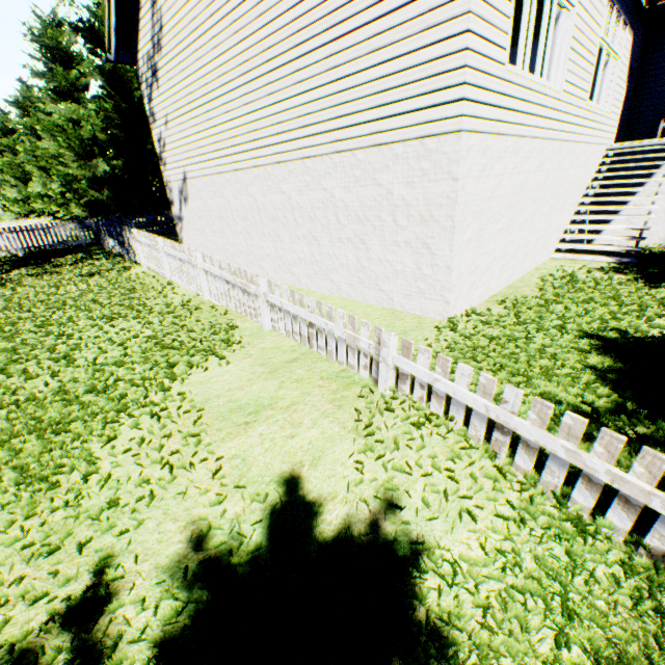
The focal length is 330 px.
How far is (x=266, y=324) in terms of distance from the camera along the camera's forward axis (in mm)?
5477

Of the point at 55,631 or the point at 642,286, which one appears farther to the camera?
the point at 642,286

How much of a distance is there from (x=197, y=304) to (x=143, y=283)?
11.3 feet

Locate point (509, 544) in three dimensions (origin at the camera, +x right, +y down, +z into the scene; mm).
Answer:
(1285, 1541, 2412)

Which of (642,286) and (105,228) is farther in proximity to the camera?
(105,228)

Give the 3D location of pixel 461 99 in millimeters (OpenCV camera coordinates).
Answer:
(1603, -2891, 4121)

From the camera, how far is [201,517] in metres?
2.54

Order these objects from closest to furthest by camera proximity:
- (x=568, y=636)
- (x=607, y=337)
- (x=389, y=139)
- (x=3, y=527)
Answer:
(x=568, y=636), (x=3, y=527), (x=607, y=337), (x=389, y=139)

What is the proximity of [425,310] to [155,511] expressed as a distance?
14.8 feet

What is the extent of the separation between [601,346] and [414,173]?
3.39m

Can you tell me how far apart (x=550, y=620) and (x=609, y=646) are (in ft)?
0.91

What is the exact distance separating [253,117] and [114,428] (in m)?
6.54

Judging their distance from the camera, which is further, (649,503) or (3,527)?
(3,527)

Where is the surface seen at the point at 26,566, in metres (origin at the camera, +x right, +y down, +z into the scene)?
(-2.11, 1.62, 2.29)

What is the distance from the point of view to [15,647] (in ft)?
6.22

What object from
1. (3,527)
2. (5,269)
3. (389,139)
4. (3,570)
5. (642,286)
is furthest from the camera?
(5,269)

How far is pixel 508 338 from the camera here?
4.59 metres

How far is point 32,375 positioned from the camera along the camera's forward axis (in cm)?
448

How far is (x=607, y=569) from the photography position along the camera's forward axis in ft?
7.16

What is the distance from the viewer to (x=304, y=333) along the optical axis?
4738mm

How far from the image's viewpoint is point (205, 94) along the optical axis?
25.7 ft

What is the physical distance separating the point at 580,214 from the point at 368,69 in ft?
25.9

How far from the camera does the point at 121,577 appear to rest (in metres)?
2.21
